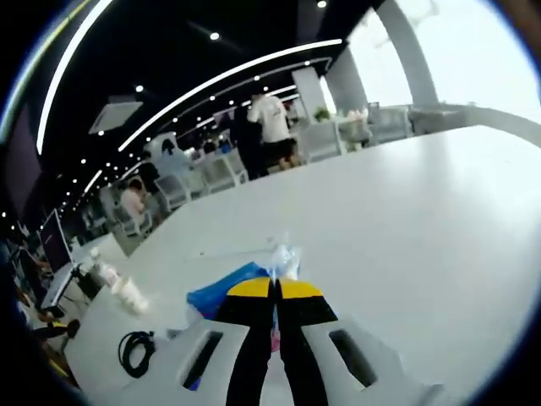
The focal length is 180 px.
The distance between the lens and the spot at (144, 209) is 2.192 m.
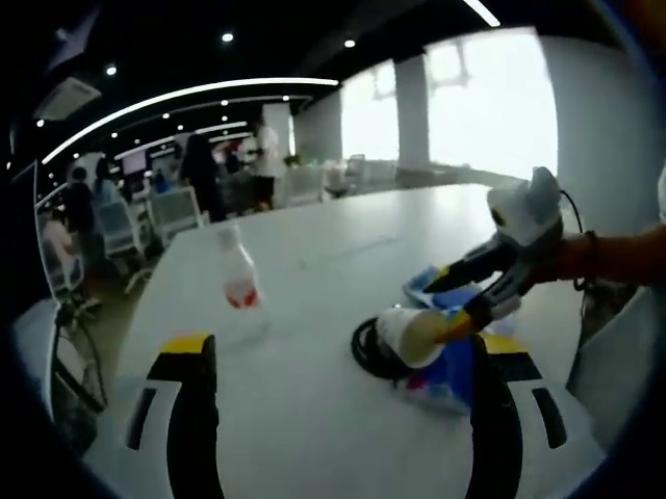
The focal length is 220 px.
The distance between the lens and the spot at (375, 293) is 0.402 m.
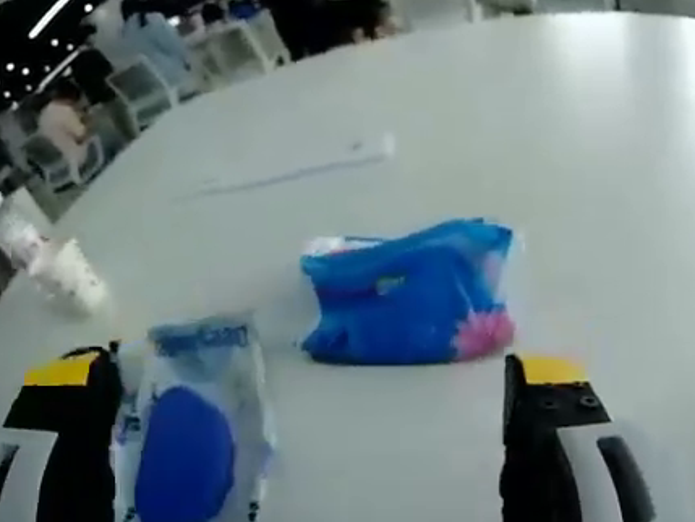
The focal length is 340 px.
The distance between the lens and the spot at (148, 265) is 0.344 m.
